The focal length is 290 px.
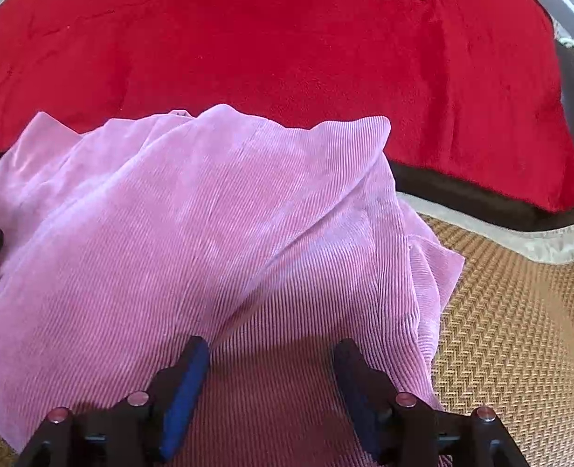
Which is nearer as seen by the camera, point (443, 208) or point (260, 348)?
point (260, 348)

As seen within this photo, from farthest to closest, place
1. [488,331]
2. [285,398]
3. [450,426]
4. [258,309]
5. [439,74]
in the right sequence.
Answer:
[439,74] → [488,331] → [258,309] → [285,398] → [450,426]

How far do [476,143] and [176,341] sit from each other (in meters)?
0.39

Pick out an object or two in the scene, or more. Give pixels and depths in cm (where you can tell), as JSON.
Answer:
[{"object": "cloth", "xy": [62, 274], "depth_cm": 10.8}, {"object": "pink corduroy garment", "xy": [180, 238], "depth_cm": 13.9}, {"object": "woven straw mat", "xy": [535, 336]}, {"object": "red blanket", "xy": [264, 47], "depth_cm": 29.5}]

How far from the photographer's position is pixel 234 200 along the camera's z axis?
0.515 feet

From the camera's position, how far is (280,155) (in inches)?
7.10

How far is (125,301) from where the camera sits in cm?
11.2

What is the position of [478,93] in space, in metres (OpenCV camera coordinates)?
(0.260, -0.197, 0.292)

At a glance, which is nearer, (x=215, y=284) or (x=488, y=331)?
(x=215, y=284)

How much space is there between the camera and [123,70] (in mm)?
304

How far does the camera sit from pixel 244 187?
0.534 ft

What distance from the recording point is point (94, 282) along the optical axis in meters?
0.11

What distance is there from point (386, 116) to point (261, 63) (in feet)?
0.52

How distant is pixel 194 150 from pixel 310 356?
14.2cm

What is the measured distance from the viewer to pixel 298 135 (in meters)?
0.19

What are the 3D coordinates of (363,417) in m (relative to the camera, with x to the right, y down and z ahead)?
(0.024, 0.054, 0.071)

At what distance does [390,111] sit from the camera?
301mm

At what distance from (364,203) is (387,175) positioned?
0.03 metres
